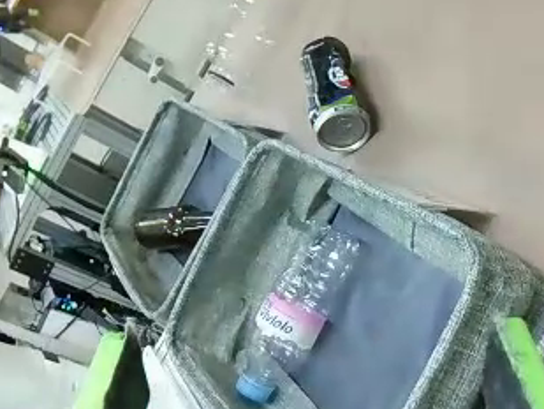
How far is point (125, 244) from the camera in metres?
0.86

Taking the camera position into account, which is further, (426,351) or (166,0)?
(166,0)

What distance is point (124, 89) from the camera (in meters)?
2.06

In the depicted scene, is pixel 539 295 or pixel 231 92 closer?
pixel 539 295

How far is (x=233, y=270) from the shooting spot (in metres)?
0.61

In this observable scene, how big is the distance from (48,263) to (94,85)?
0.67m

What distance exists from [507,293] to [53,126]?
2.08 m

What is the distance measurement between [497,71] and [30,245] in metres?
2.01

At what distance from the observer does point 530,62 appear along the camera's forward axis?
1.648ft

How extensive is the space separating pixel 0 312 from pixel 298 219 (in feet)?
6.70

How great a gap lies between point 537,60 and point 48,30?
224.1 cm

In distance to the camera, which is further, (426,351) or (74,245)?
(74,245)

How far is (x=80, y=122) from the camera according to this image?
205.0cm

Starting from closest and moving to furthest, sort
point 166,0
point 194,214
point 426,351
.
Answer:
point 426,351 < point 194,214 < point 166,0

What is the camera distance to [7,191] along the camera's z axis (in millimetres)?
2323

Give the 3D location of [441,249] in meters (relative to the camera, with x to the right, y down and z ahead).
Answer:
(0.125, 0.034, 0.463)

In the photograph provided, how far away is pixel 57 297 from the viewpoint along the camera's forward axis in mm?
2308

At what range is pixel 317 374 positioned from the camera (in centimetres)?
54.2

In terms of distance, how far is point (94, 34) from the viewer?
234.4 centimetres

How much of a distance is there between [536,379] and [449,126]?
45.1 cm

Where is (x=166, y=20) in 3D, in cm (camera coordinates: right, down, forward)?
(-36.2, -62.1, 208.9)

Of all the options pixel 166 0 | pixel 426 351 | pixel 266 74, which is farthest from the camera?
pixel 166 0

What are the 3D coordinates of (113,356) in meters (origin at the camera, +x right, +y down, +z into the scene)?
(-0.038, 0.036, 0.146)
